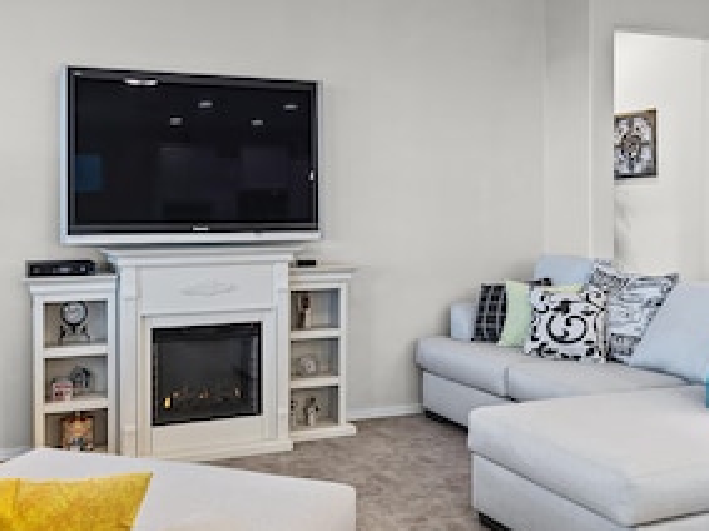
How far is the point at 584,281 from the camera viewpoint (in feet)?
16.0

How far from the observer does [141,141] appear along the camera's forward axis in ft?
14.3

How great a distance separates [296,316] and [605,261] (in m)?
1.81

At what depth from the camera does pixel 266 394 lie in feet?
14.8

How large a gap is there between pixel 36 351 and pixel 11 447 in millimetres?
560

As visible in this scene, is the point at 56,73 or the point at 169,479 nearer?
the point at 169,479

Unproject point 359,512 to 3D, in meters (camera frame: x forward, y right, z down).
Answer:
(3.58, 0.02, 0.99)

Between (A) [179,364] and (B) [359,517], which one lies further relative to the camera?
(A) [179,364]

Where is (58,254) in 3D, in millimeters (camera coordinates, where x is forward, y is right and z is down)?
(4305, -1478, -61)

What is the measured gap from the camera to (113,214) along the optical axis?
431 centimetres

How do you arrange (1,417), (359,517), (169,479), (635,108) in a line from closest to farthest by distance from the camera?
(169,479) < (359,517) < (1,417) < (635,108)

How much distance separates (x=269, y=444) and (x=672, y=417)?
2.08 metres

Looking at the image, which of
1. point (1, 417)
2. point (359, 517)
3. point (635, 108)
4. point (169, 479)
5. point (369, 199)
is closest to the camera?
point (169, 479)

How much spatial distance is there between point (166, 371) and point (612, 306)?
230 centimetres

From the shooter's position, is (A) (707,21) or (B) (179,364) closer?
(B) (179,364)

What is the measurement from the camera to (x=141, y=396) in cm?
419

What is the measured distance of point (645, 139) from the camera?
624 centimetres

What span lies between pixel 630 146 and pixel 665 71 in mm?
605

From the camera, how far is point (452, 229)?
17.4ft

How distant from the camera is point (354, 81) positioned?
16.3 feet

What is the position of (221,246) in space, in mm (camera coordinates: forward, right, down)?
(4598, -707, -105)

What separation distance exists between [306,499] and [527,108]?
12.0ft

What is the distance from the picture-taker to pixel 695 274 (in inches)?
230
